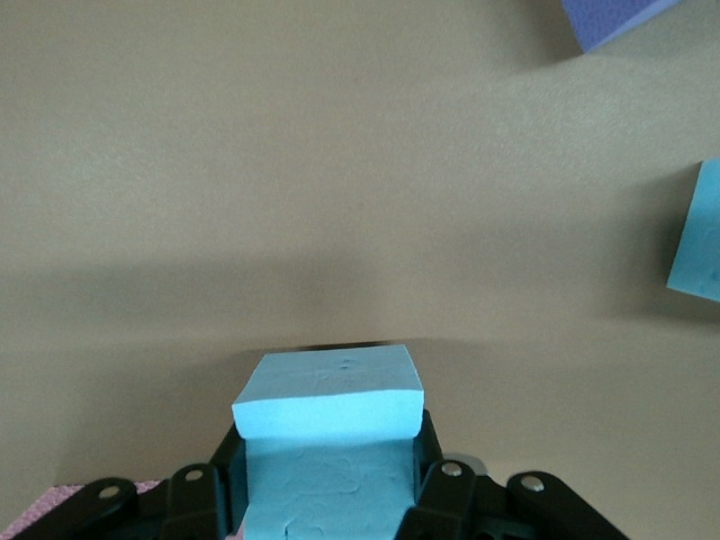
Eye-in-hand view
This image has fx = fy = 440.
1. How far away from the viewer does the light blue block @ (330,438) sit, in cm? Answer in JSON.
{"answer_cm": 13.3}
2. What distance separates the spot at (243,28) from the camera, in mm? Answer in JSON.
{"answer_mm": 185}
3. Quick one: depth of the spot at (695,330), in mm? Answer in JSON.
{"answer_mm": 204}
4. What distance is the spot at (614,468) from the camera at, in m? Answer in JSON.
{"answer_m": 0.215}
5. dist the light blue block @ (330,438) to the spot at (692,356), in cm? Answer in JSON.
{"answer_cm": 18.2}
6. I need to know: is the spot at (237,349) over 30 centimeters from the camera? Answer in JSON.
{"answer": false}
